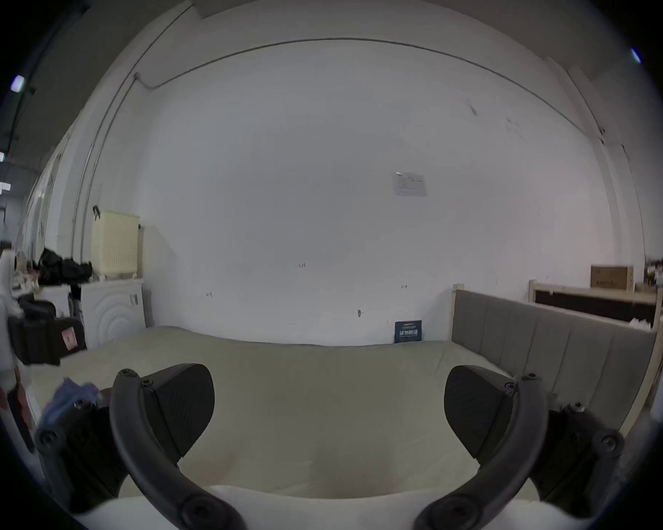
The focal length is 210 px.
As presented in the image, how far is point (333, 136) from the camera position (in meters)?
1.200

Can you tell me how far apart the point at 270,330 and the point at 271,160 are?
1.067 m

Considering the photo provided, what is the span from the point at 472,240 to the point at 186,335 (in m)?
1.975

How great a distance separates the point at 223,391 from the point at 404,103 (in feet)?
6.585

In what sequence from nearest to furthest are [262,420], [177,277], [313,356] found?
[262,420] < [313,356] < [177,277]

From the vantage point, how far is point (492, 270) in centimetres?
121.1

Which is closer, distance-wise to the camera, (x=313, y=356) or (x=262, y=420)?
(x=262, y=420)

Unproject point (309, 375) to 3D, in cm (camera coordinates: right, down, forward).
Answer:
(-9.0, 45.9, 78.5)

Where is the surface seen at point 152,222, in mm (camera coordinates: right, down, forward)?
(-1349, -320, 1165)

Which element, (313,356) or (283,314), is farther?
(283,314)

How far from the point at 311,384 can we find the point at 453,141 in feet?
5.849

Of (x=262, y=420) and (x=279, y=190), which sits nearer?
(x=262, y=420)

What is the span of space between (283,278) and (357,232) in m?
0.512

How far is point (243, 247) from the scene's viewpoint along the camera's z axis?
1182 millimetres

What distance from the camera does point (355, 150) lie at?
119.9 cm

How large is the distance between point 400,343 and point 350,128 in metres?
1.435

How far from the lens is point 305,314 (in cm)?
118.2

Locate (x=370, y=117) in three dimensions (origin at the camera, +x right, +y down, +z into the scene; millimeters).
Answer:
(271, -1033, 1199)

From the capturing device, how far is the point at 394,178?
120.3 cm

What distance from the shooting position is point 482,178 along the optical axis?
120.8cm

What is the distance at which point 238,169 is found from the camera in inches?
46.92

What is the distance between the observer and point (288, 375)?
0.766 m

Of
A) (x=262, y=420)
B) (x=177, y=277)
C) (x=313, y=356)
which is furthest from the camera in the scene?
(x=177, y=277)
